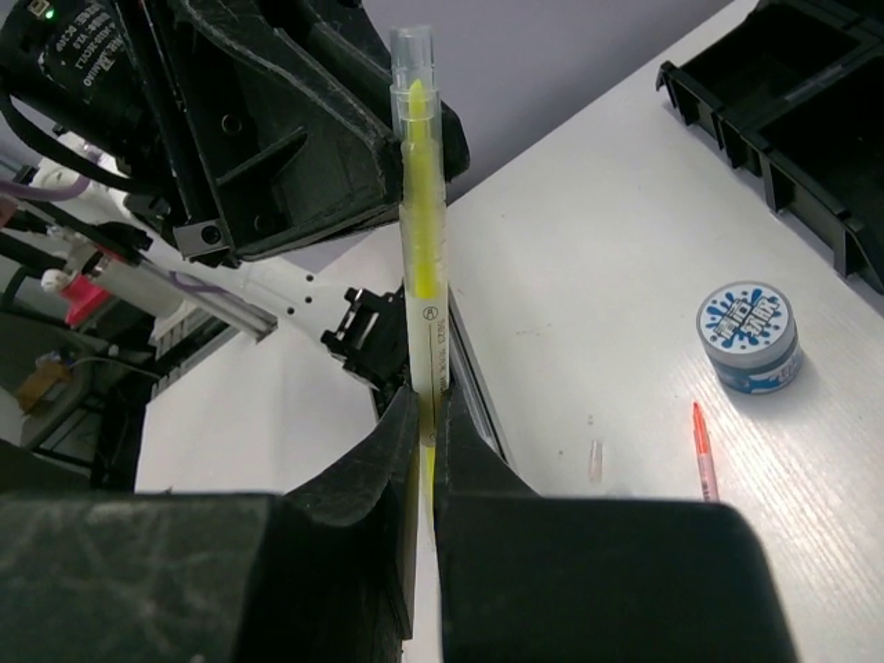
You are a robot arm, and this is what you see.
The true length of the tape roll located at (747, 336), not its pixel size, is 8.8 centimetres.
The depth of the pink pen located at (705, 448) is 42.6 centimetres.
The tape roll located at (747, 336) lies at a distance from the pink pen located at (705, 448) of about 9.9 centimetres.
